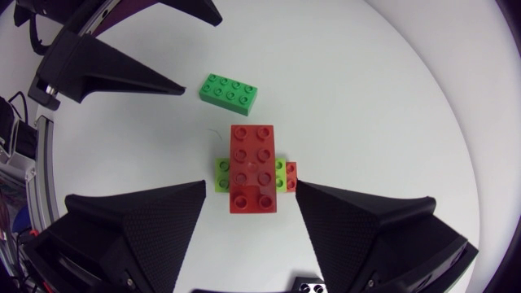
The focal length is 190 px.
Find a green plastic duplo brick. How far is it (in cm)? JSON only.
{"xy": [282, 178], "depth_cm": 16.3}
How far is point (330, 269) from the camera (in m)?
0.061
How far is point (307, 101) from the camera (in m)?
0.234
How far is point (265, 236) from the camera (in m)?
0.176
